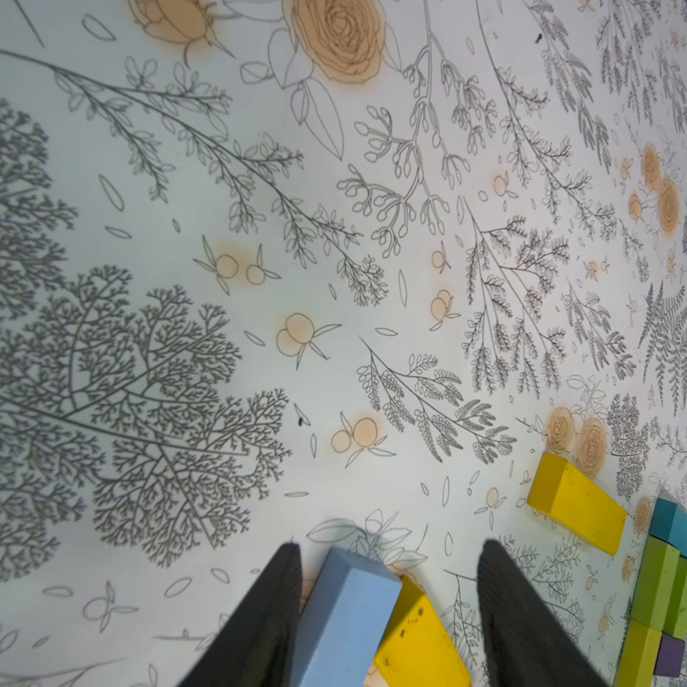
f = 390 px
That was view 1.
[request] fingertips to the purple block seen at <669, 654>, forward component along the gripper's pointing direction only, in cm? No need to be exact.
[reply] ~11 cm
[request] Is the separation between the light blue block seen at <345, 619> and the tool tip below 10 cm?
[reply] yep
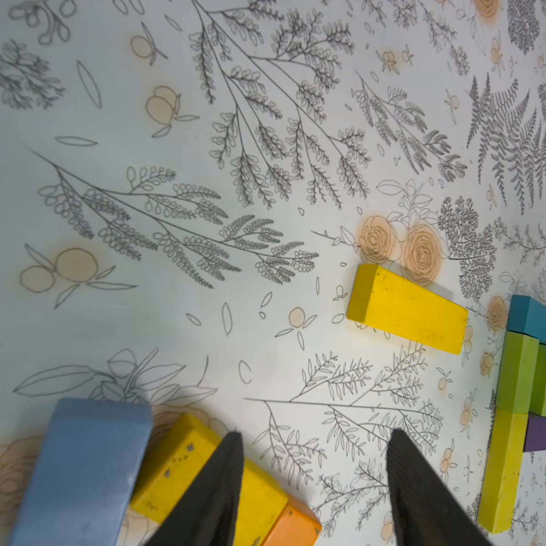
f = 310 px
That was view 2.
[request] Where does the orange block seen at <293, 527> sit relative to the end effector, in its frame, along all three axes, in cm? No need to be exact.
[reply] left: 1 cm, down: 7 cm, forward: 1 cm
